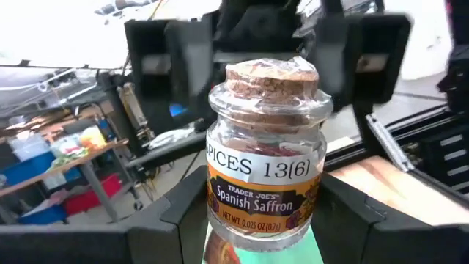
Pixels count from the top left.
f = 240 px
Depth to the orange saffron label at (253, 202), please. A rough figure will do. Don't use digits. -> three inches
